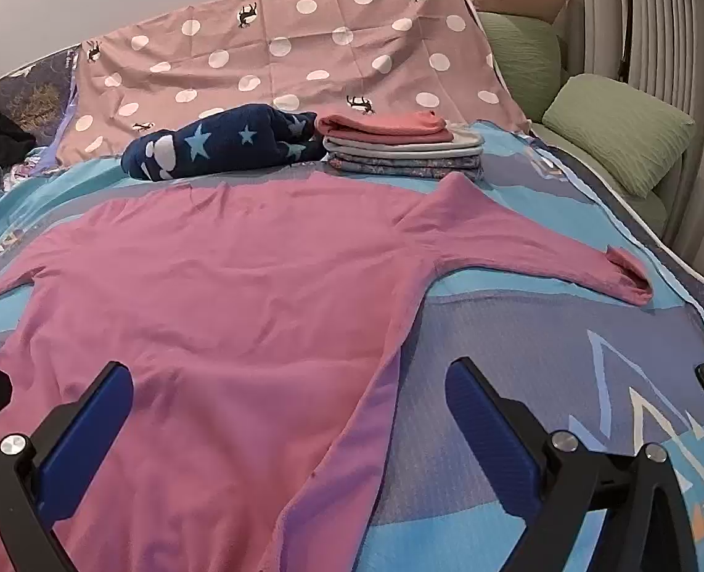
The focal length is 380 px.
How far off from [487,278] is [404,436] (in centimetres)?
17.3

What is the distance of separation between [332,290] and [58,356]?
0.755 ft

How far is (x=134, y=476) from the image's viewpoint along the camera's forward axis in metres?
0.170

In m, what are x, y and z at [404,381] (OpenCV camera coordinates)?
(0.034, 0.061, 0.238)

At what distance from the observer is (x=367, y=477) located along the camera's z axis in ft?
0.573

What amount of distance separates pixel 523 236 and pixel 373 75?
81.9 cm

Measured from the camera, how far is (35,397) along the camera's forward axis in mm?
202

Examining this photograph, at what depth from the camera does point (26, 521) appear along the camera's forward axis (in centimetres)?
3.7

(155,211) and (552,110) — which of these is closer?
(155,211)

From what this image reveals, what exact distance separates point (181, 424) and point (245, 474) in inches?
2.07

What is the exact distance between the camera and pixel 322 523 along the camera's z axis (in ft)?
0.498

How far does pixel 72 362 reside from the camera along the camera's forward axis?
0.229 metres

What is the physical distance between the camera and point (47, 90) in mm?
934

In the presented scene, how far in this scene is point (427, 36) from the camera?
3.343ft

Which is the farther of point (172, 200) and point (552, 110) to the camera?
point (552, 110)

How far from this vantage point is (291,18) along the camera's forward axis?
1.003 metres

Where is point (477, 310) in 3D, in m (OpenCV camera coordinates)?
(0.100, 0.021, 0.290)

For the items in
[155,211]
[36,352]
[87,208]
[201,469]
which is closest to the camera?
[201,469]

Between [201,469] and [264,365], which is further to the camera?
[264,365]

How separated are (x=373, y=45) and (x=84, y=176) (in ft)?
2.979

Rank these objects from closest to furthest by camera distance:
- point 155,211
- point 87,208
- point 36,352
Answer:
point 36,352, point 155,211, point 87,208

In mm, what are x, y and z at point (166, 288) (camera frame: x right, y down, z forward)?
(-163, 4, 308)

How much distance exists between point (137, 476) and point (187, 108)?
1023 mm
